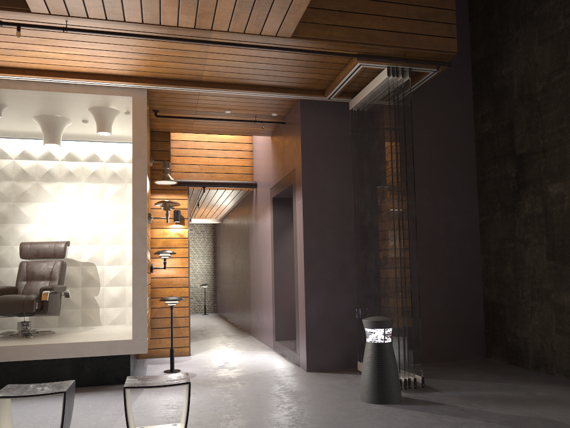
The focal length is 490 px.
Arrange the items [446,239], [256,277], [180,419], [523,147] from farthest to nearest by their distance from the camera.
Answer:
[256,277] > [446,239] > [523,147] > [180,419]

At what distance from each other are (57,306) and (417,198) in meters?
4.34

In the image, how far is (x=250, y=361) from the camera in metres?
6.16

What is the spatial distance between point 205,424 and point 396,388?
5.17 ft

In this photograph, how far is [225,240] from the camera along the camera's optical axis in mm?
12339

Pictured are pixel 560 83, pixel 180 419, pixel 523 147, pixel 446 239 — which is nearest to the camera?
pixel 180 419

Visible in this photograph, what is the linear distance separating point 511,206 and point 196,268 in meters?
10.4

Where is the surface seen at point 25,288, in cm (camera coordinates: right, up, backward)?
(-301, -58, -573)

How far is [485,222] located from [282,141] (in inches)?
107

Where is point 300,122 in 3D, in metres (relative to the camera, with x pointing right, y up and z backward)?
(0.17, 1.33, -5.62)

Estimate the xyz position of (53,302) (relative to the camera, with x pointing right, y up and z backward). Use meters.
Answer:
(-2.55, -0.71, -5.43)

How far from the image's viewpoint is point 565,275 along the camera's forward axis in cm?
479

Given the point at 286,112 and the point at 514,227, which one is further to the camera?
the point at 286,112

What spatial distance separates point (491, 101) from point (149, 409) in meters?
5.01

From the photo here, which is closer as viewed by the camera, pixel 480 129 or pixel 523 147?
pixel 523 147

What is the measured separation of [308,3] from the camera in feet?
12.0

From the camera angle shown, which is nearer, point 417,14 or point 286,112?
point 417,14

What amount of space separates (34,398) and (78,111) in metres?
3.01

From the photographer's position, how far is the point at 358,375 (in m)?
5.18

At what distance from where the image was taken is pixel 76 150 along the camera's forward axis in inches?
254

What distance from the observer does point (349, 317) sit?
5.58m

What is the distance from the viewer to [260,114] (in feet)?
20.1

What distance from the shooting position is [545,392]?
430cm
